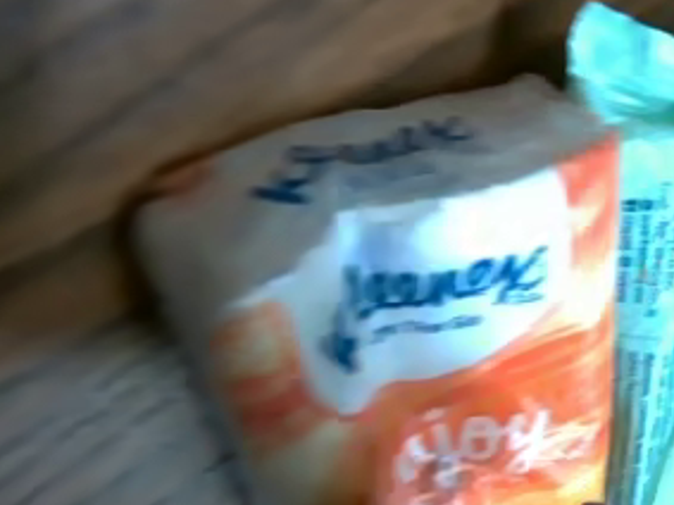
Operator: Estimate how far from the lens pixel (401, 253) is. A rough figure will do. Tell me briefly.
Robot: Pixel (401, 253) sits 8 centimetres from the camera.
Operator: the depth at pixel (227, 275)? A rough figure will do. Tell me briefly.
Robot: Looking through the camera, pixel (227, 275) is about 8 centimetres away.
Operator: Who's farther from the camera here, pixel (618, 501) or pixel (527, 270)? Use a full sentence.
Robot: Of pixel (618, 501) and pixel (527, 270), the one with the larger depth is pixel (618, 501).
Operator: What's the camera's distance to pixel (415, 284)? A rough figure will do. Tell me briefly.
Robot: The image puts pixel (415, 284) at a depth of 8 centimetres.
Operator: how far away is pixel (320, 241) from the camera in this shot
A rough figure will do. Tell me briefly.
Robot: Pixel (320, 241) is at a depth of 7 centimetres.
